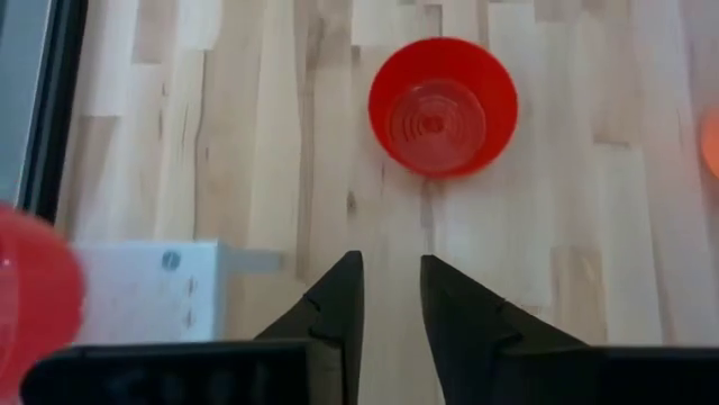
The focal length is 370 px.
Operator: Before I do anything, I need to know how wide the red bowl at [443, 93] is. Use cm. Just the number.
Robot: 12.0
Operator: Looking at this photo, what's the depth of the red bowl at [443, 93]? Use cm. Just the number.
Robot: 33.3
